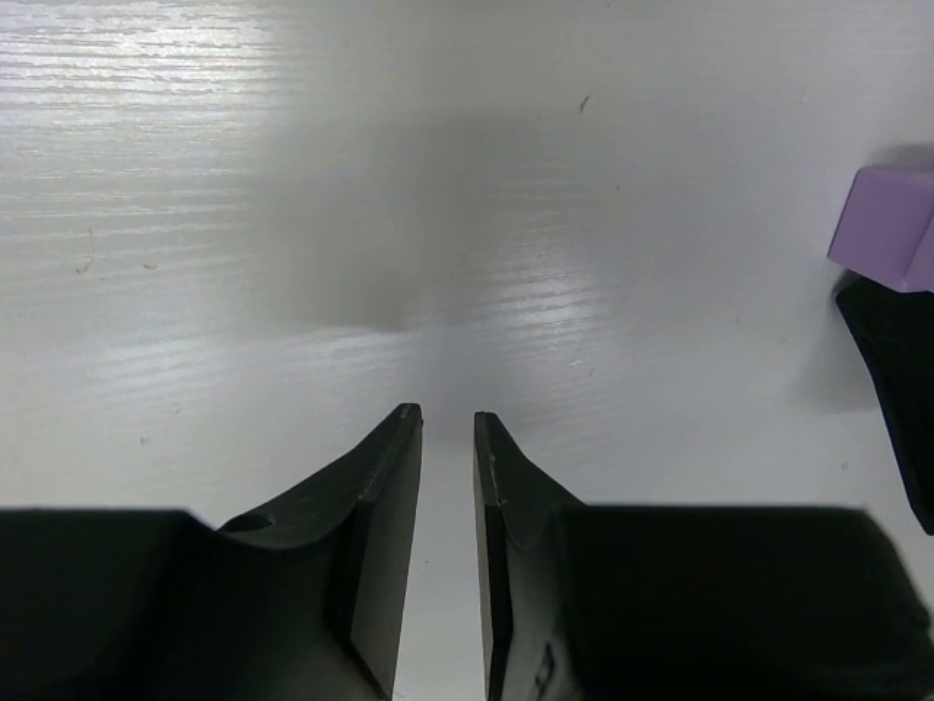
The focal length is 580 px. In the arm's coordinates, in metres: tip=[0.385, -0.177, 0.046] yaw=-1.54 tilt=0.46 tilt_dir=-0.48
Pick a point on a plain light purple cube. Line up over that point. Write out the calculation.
Plain light purple cube: pixel (883, 240)
Where the gripper would land: (424, 363)
Offset right in the picture ≈ 0.136 m
Offset up in the picture ≈ 0.037 m
Picture right, in the arm's axes = (cos(yaw), sin(yaw)) = (cos(-1.54), sin(-1.54)) = (0.031, -1.000)
Picture up, in the arm's axes = (-sin(yaw), cos(yaw)) = (1.000, 0.031)
Move = offset right × picture right + offset up × picture up = 0.136 × (0.031, -1.000) + 0.037 × (1.000, 0.031) = (0.041, -0.135) m
New position = tip + move = (0.385, -0.177) + (0.041, -0.135) = (0.426, -0.312) m
Distance to move = √(0.041² + (-0.135)²) = 0.141 m
Lined up already (within 0.02 m)? 0.141 ≥ 0.02, so no
